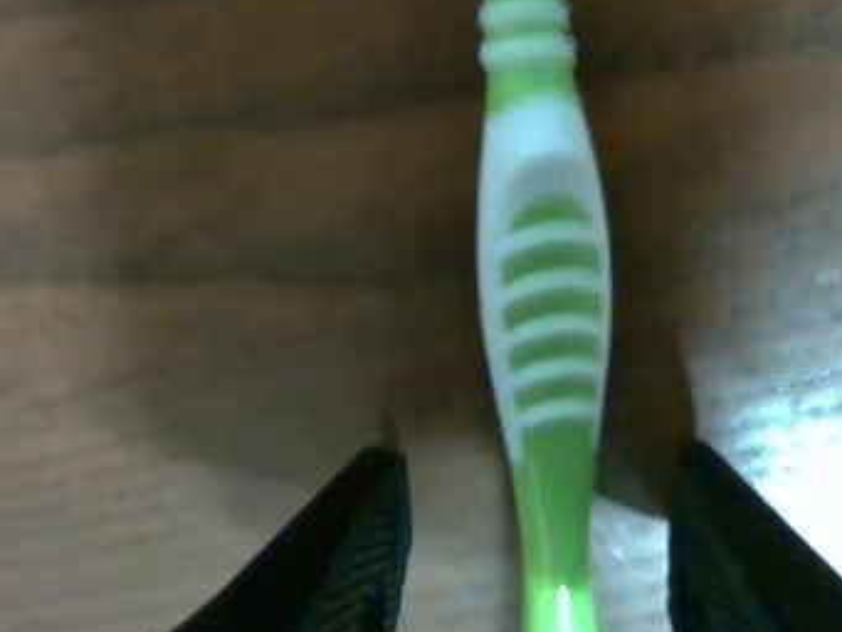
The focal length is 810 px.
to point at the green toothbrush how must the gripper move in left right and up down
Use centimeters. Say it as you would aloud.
zero centimetres right; three centimetres up

